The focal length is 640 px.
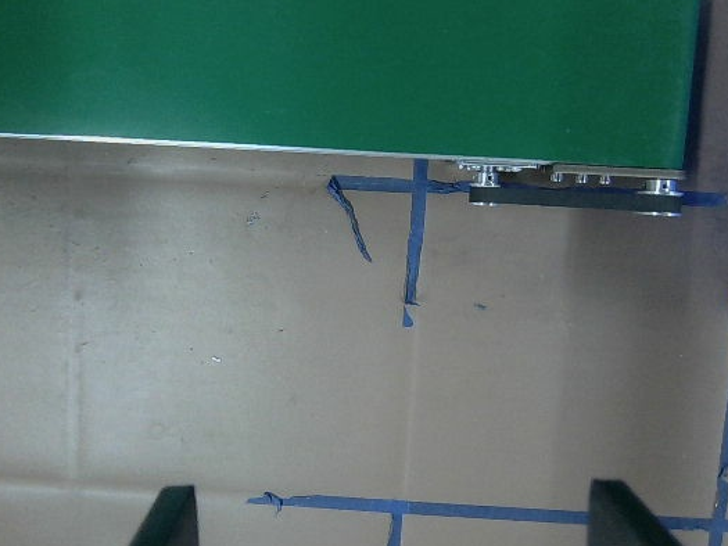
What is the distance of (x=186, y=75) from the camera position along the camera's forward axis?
1.252 ft

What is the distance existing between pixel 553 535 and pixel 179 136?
1.289 feet

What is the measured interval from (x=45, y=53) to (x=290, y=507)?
35.7 centimetres

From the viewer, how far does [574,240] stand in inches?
18.31

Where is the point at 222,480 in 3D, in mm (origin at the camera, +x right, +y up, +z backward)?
(-107, -157, -487)

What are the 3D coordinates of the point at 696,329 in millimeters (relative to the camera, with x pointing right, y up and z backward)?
(239, -40, -473)

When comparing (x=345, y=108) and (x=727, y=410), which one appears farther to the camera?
(x=727, y=410)

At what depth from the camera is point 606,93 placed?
0.385 m

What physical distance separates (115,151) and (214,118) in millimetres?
114

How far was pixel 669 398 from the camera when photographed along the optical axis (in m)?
0.479

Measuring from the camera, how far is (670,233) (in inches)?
18.28

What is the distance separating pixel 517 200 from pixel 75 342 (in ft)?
1.092

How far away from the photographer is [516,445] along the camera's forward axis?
484 millimetres

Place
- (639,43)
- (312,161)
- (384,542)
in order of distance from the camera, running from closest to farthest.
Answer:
(639,43) → (312,161) → (384,542)

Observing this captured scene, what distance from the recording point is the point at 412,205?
0.462 m

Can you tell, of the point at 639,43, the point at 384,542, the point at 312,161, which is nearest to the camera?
the point at 639,43

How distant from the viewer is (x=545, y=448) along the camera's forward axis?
0.484m

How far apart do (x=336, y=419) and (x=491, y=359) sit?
12.3cm

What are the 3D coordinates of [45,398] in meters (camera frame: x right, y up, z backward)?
(-0.240, -0.095, -0.479)

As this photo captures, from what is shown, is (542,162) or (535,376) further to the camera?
(535,376)

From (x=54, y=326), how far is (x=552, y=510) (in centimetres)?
39.6

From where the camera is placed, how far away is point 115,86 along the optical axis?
38.2 cm

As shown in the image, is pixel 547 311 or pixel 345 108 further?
pixel 547 311
